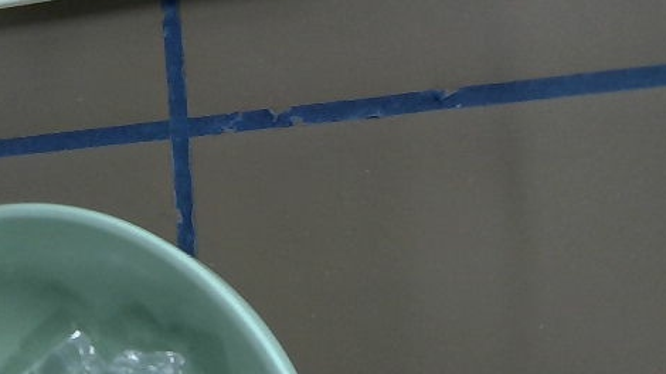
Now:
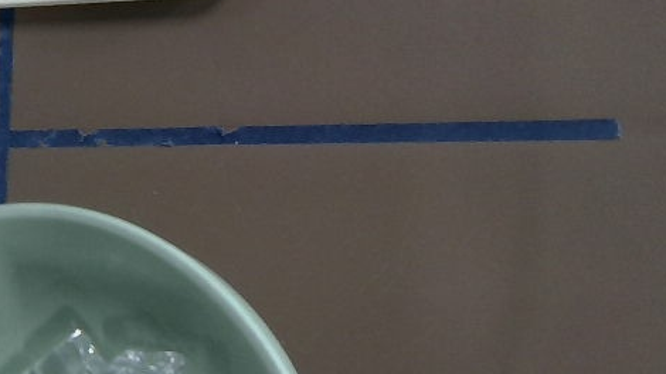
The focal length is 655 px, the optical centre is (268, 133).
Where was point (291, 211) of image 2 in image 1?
[534, 178]
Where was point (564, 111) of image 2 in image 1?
out of view
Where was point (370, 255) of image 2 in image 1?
[637, 219]
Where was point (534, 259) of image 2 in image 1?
out of view
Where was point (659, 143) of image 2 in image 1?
out of view
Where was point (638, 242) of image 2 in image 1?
out of view
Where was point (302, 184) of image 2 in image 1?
[544, 146]
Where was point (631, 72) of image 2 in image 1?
out of view
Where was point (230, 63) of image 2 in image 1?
[440, 17]
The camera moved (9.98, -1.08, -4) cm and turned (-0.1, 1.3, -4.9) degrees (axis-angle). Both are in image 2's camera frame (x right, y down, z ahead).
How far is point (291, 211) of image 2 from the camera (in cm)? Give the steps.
Same point in image 1: (534, 178)
Lens distortion: small
Corrected for the turn = (534, 178) rotated by (0.1, -1.3, 4.9) degrees = (512, 198)
Shift in x = 512 - 291 = 221 px
Pixels from centre = 512 - 268 = 244 px
Depth = (focal length × move right - pixels from centre × move ahead) / shift = (655 × 9.98 - 244 × (-4)) / 221 = (6536.9 - (-976)) / 221 = 7512.9 / 221 = 34.0 cm
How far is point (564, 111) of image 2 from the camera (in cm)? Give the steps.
Same point in image 1: out of view, so can't triangulate
Depth by eye ≈ 31.9 cm
